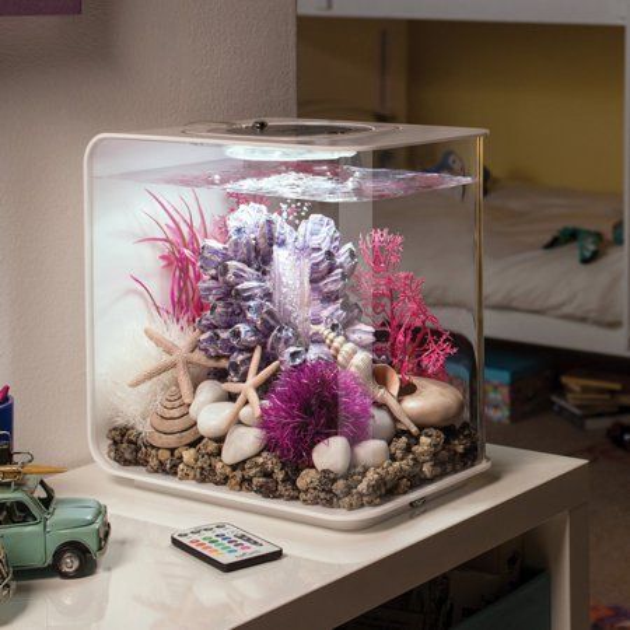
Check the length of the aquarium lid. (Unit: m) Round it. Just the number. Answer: 0.3
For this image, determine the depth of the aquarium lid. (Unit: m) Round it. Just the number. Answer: 1.6
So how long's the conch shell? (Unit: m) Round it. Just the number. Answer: 0.1
